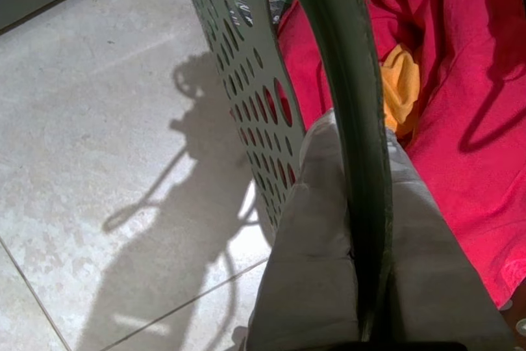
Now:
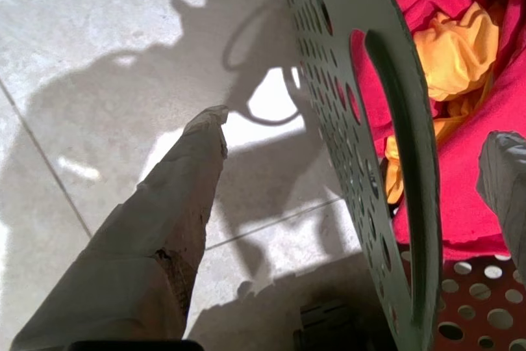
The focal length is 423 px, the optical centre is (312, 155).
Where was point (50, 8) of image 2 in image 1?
[12, 126]
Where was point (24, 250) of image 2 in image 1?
out of view
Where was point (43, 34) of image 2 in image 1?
[6, 147]
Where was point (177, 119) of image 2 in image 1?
[123, 203]
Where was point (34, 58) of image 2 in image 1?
out of view
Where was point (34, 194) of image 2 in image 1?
out of view
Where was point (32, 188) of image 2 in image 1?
out of view
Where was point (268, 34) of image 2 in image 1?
[193, 123]
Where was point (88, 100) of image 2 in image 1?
[45, 196]
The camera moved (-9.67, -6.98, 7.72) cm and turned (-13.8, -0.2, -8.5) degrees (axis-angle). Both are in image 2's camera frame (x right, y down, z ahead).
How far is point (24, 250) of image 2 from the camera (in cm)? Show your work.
In image 1: out of view, so can't triangulate
Depth by eye ≈ 50.3 cm
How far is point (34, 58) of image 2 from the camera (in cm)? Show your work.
In image 1: out of view, so can't triangulate
Depth by eye ≈ 45.6 cm
